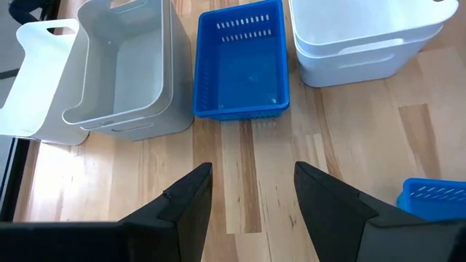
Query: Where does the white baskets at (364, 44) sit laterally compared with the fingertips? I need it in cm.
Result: 11.3 centimeters right
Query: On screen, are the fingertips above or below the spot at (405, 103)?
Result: below
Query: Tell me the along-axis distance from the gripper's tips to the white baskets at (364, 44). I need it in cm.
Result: ~14.2 centimeters
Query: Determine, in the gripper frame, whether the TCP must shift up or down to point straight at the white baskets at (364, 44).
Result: up
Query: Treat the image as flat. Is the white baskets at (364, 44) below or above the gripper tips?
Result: above
